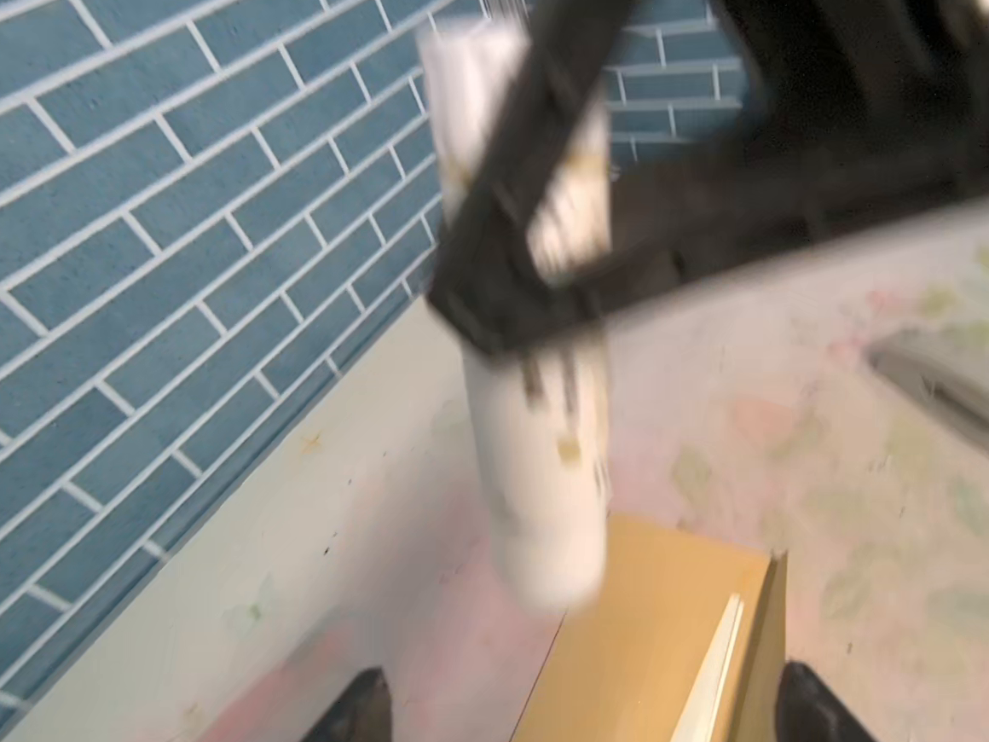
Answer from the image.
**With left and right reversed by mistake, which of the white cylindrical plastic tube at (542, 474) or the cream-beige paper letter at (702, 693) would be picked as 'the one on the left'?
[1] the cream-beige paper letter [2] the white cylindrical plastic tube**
[1]

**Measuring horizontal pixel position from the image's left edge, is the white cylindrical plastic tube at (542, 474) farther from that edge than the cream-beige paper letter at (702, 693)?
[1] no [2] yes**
[1]

